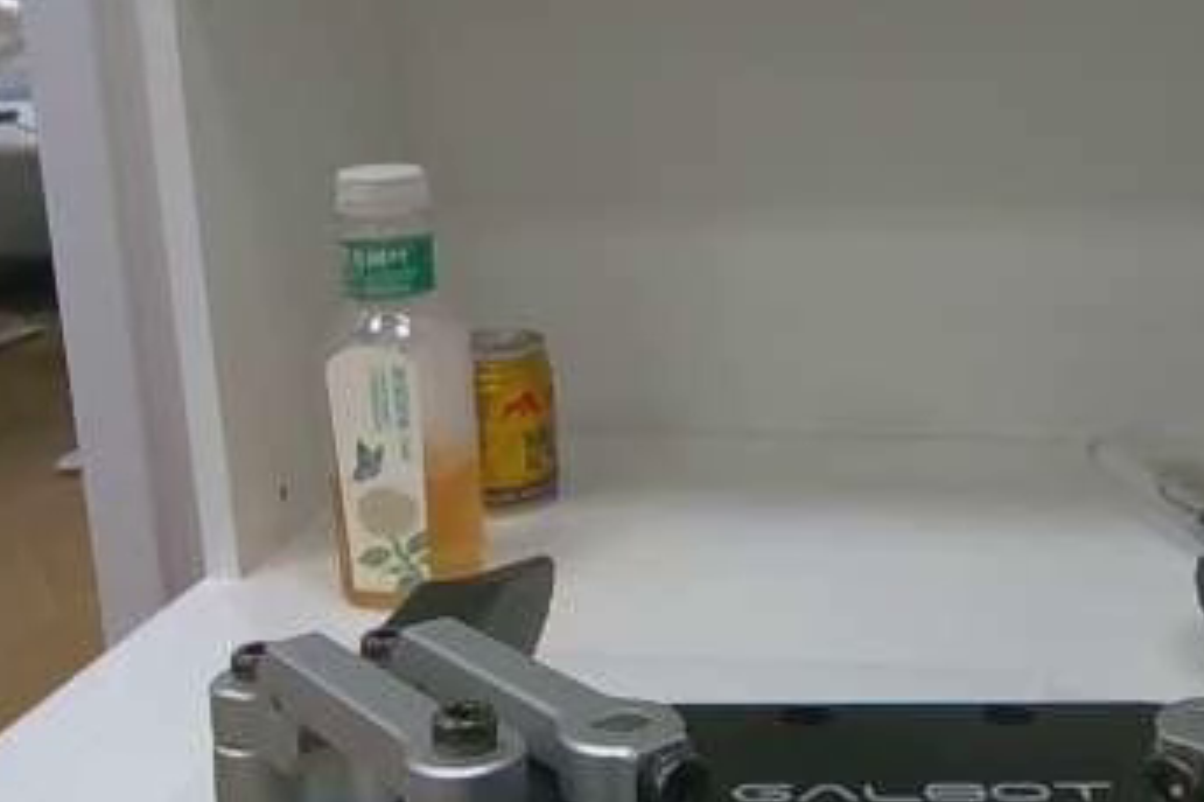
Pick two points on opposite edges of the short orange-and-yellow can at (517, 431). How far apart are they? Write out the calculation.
True size ≈ 9.4 cm
Edges: (510, 332), (522, 503)
Size in the image = sqrt((522 - 510)^2 + (503 - 332)^2) = 171 px
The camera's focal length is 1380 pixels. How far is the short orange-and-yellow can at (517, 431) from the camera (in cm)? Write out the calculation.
Depth = focal length * true size / size in the image = 1380 * 9.4 / 171 = 75.9 cm
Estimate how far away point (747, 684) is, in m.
0.557
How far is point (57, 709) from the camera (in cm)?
55.5
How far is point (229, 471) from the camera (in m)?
0.667
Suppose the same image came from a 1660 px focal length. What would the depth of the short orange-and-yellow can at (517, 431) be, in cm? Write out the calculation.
Depth = focal length * true size / size in the image = 1660 * 9.4 / 171 = 91.3 cm
